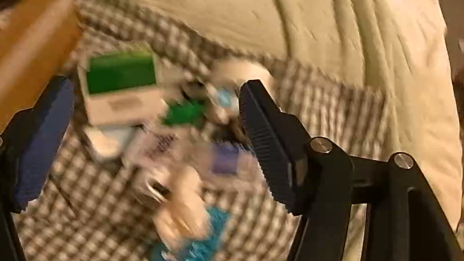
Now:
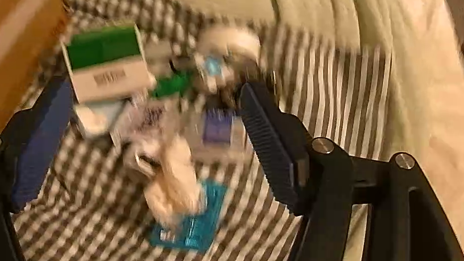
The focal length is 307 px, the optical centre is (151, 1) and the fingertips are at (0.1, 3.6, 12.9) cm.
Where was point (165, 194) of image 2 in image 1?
[173, 219]
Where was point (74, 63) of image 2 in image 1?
[91, 88]
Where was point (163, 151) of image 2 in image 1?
[173, 179]
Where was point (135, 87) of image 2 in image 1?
[148, 114]
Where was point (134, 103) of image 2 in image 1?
[146, 129]
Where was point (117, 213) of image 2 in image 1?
[121, 232]
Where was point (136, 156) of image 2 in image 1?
[147, 183]
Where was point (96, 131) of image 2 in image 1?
[107, 155]
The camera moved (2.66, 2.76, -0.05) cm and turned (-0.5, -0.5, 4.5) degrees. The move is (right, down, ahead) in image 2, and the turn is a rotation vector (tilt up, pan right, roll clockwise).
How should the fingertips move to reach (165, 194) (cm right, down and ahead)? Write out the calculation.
Match in image 1: (173, 219)
Lens distortion: too large to triangulate
Depth by eye ≈ 27.0 cm
Right of the camera ≈ 1.4 cm
Down from the camera ≈ 19.9 cm
From the fingertips = (right, down, depth) - fingertips = (1.4, 19.9, 27.0) - (0.1, 3.6, 12.9) = (1.3, 16.3, 14.1) cm
Is that point where the fingertips would close? no
